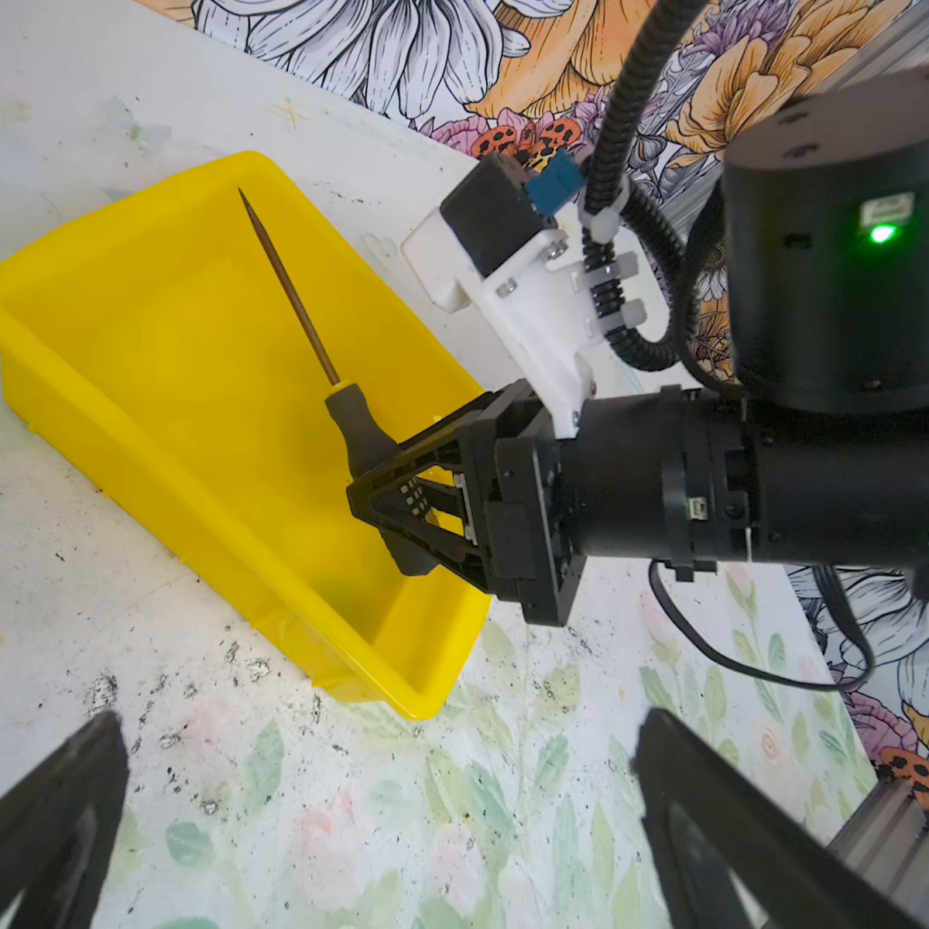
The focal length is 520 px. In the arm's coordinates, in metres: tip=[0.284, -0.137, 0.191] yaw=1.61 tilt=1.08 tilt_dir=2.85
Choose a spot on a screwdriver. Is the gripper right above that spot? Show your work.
Screwdriver: at (369, 447)
Where the gripper would land: (167, 763)
Offset right in the picture ≈ 0.053 m
Offset up in the picture ≈ 0.124 m
Picture right, in the arm's axes = (cos(yaw), sin(yaw)) = (cos(1.61), sin(1.61)) = (-0.039, 0.999)
Picture up, in the arm's axes = (-sin(yaw), cos(yaw)) = (-0.999, -0.039)
Move = offset right * picture right + offset up * picture up = 0.053 * (-0.039, 0.999) + 0.124 * (-0.999, -0.039) = (-0.126, 0.048) m
Target = tip + move = (0.284, -0.137) + (-0.126, 0.048) = (0.158, -0.089) m
Distance to move = sqrt((-0.126)^2 + 0.048^2) = 0.135 m
Lined up (within 0.02 m)? 0.135 >= 0.02, so no
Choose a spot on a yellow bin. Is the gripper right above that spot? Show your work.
Yellow bin: at (163, 375)
Where the gripper would land: (167, 763)
Offset right in the picture ≈ -0.038 m
Offset up in the picture ≈ 0.177 m
Picture right, in the arm's axes = (cos(yaw), sin(yaw)) = (cos(1.61), sin(1.61)) = (-0.039, 0.999)
Picture up, in the arm's axes = (-sin(yaw), cos(yaw)) = (-0.999, -0.039)
Move = offset right * picture right + offset up * picture up = -0.038 * (-0.039, 0.999) + 0.177 * (-0.999, -0.039) = (-0.175, -0.045) m
Target = tip + move = (0.284, -0.137) + (-0.175, -0.045) = (0.109, -0.182) m
Distance to move = sqrt((-0.175)^2 + (-0.045)^2) = 0.181 m
Lined up (within 0.02 m)? 0.181 >= 0.02, so no
